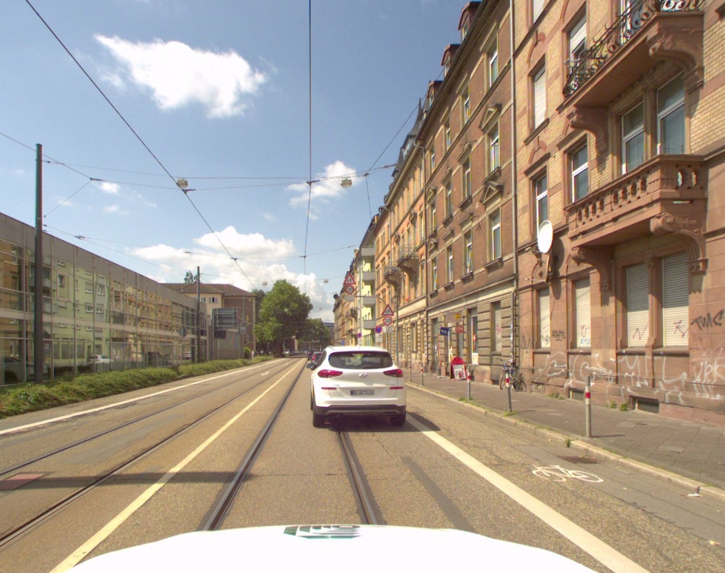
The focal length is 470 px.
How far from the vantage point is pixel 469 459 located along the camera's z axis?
6.54m

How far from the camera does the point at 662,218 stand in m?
9.46

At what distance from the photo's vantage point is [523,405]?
1237cm

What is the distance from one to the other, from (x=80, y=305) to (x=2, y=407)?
1468 cm

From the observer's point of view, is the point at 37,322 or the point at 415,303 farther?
the point at 415,303

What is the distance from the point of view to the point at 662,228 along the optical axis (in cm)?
951

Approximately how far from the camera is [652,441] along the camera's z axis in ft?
24.9

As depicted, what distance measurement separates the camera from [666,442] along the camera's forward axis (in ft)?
24.6

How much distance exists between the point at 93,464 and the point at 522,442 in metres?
6.80

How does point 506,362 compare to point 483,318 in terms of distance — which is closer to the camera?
point 506,362

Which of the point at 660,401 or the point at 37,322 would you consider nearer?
the point at 660,401

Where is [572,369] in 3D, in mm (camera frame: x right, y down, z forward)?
(5829, 2394, 13690)

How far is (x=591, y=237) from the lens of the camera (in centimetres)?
1157

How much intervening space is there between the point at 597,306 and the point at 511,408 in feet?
11.7

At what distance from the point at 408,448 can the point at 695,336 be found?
6.18 metres

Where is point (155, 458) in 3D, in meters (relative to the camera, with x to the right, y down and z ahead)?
(-2.97, 2.42, 6.17)

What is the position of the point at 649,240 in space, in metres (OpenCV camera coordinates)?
(6.12, -0.91, 11.02)

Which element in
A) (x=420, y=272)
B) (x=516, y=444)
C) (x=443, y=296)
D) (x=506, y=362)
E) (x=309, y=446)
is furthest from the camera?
(x=420, y=272)

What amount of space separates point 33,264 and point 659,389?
23403 millimetres

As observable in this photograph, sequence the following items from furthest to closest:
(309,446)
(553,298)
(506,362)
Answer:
(506,362), (553,298), (309,446)

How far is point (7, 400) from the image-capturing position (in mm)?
11070

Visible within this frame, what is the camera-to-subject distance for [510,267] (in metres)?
17.9

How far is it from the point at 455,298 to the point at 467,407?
11285 mm
